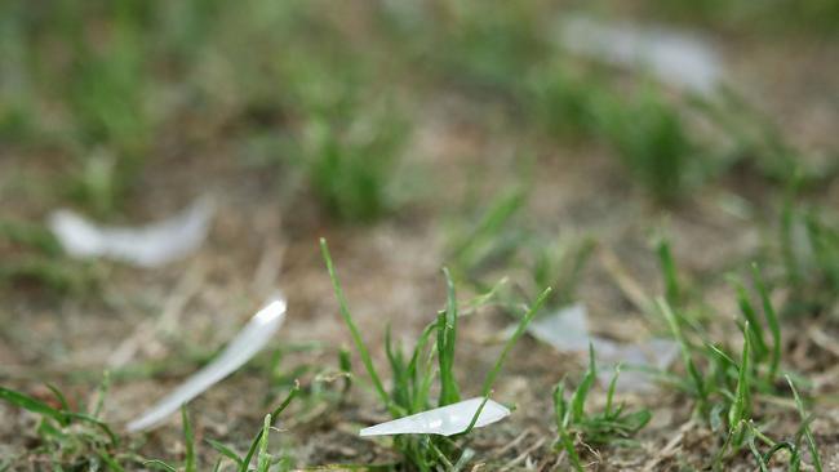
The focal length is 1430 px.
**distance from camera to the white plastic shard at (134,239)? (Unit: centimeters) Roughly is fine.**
41

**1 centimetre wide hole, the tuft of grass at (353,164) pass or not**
No.

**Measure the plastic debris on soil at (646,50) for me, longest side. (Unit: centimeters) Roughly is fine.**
6

